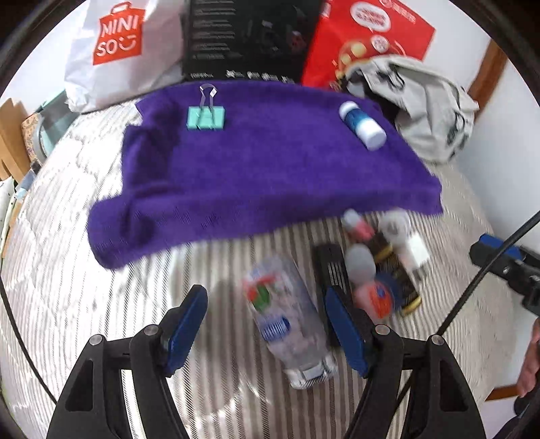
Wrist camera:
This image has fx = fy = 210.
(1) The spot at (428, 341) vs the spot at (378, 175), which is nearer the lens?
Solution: spot at (428, 341)
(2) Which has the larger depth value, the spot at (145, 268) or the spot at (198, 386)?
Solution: spot at (145, 268)
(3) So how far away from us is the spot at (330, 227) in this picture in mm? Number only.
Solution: 175
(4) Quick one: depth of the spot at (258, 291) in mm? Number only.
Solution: 115
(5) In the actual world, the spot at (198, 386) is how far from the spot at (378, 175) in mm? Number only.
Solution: 273
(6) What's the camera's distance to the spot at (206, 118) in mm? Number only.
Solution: 201
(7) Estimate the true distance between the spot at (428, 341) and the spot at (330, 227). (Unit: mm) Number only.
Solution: 127
